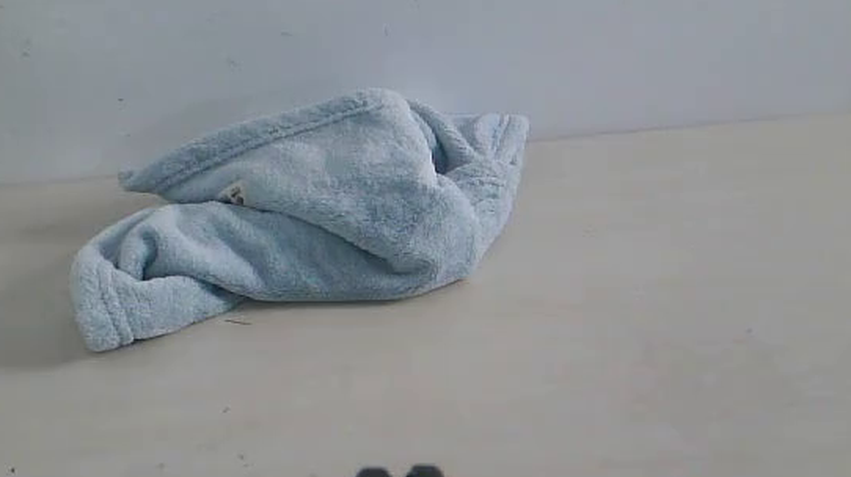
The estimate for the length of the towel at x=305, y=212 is 29 cm.
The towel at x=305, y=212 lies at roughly 48 cm from the camera.
